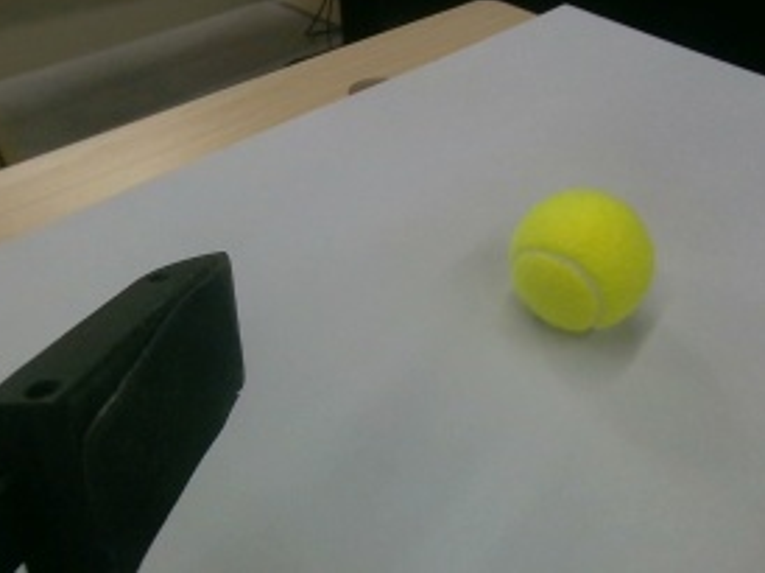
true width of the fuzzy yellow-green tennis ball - 2.6 inches
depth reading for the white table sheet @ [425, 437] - 9.8 inches
